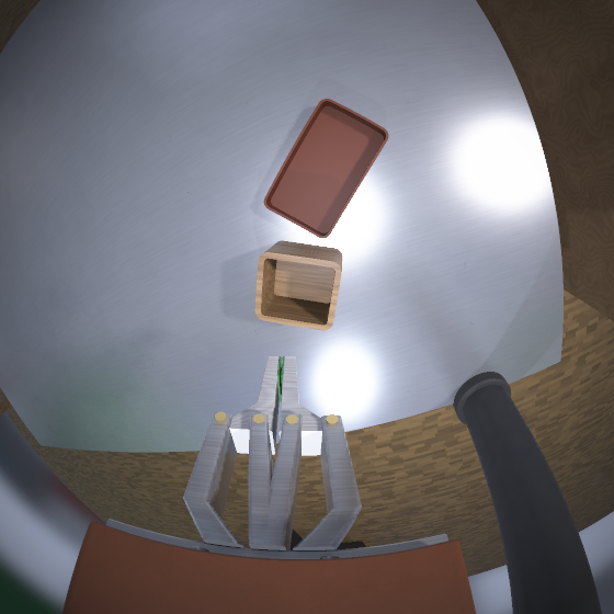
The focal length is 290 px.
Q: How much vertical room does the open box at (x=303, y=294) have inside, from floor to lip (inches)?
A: 2.3
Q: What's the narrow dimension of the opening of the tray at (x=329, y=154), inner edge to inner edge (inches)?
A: 2.9
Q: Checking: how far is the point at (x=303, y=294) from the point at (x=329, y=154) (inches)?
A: 6.3
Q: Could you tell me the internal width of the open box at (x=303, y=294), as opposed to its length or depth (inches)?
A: 2.3
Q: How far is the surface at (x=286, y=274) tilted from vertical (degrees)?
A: 90
